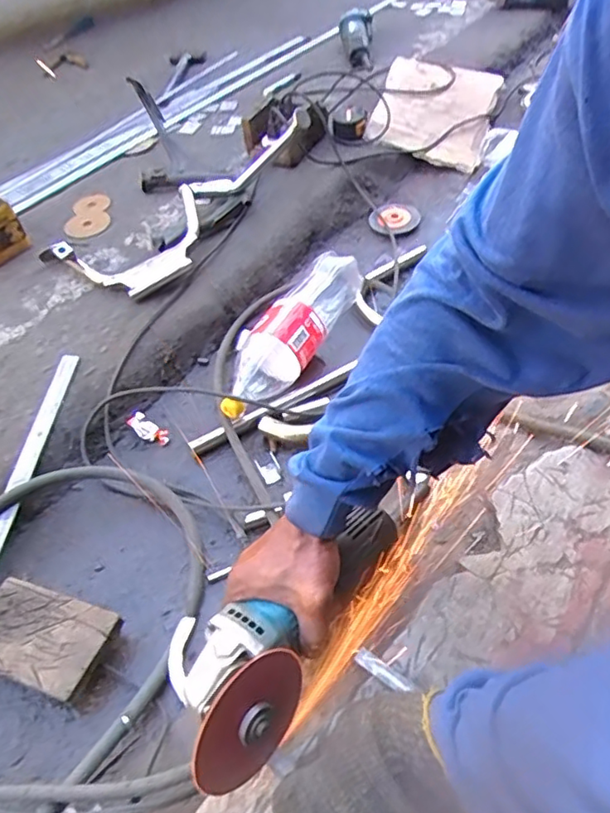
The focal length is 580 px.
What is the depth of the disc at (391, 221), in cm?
114.6
